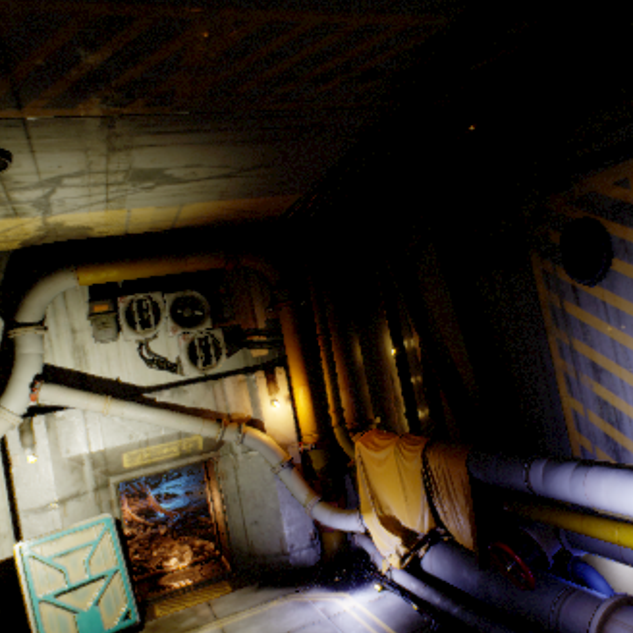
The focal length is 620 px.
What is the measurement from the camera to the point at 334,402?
40.2 feet

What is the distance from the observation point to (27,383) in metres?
11.2

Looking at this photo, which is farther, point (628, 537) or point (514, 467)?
point (514, 467)

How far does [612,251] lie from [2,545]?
11.1 metres

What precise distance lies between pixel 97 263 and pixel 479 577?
27.9ft

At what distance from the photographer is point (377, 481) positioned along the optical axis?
11262 millimetres

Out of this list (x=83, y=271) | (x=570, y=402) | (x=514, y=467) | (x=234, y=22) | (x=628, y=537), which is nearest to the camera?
(x=234, y=22)

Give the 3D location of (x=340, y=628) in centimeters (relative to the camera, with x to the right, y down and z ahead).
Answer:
(40, 476, 951)

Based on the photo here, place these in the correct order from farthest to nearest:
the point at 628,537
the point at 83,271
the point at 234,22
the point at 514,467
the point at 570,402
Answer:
the point at 83,271
the point at 570,402
the point at 514,467
the point at 628,537
the point at 234,22

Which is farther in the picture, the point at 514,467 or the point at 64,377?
the point at 64,377

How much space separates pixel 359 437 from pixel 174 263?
16.4 ft

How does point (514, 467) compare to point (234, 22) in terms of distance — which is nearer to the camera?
point (234, 22)

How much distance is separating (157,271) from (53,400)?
2967 mm

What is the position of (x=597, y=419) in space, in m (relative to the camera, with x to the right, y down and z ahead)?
(3.63, 1.33, 7.73)

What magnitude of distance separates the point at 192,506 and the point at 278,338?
29.8ft

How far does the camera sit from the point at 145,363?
489 inches

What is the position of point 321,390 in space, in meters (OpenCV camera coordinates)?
(0.15, 1.63, 13.54)

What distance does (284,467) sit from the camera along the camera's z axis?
12.3m

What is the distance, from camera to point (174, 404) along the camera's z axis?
1227cm

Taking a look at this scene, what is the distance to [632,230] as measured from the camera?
674cm

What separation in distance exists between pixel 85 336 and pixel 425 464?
690 centimetres

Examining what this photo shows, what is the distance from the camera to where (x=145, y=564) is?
569 inches
